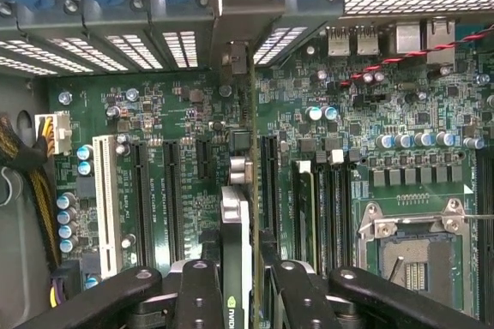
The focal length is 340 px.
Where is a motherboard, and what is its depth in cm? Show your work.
Location: (367, 164)
Endpoints: (55, 159), (477, 179)
Apparent size = sqrt((477 - 55)^2 + (179 - 159)^2) = 422 px
True size: about 27.9 cm
Distance from the camera = focal length * true size / apparent size = 340 * 27.9 / 422 = 22.5 cm
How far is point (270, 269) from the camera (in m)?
0.115
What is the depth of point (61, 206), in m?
0.208
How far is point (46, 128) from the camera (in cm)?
18.6
